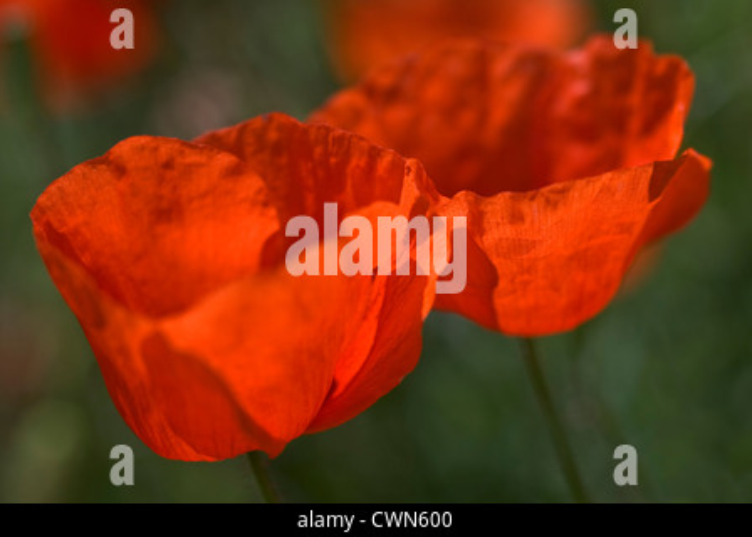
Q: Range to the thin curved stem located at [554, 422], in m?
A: 0.283 m
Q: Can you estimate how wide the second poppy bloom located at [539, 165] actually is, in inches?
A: 2.5 in
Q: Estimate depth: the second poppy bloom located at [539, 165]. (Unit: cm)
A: 32.3 cm
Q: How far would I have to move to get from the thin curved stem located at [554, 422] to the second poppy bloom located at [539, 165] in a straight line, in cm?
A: 6.0 cm
